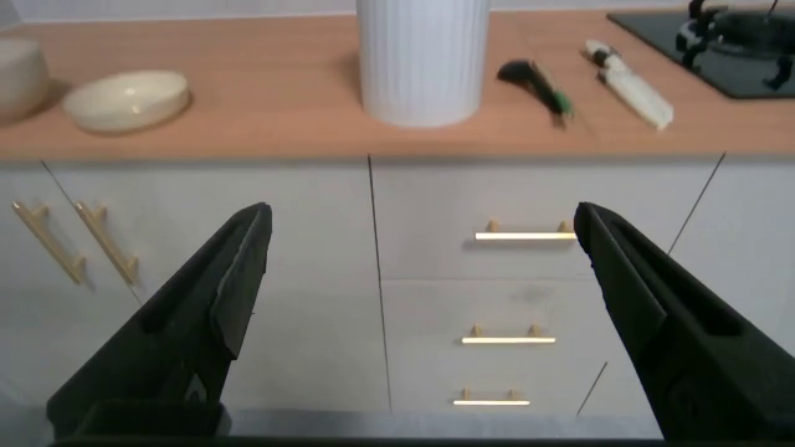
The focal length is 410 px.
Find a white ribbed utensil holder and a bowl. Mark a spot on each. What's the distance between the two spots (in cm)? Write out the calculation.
White ribbed utensil holder: at (424, 36), depth ≈ 38.2 cm
Bowl: at (22, 66), depth ≈ 47.0 cm
Offset in the image plane ≈ 45.9 cm
Depth offset = 47.0 − 38.2 = 8.8 cm
Distance = √(offset in the image plane² + depth offset²) = √(45.9² + 8.8²) = 46.7 cm
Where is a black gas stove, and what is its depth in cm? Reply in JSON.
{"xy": [733, 44], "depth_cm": 60.9}
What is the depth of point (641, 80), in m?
0.543
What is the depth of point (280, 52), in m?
0.660
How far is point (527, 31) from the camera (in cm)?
71.2
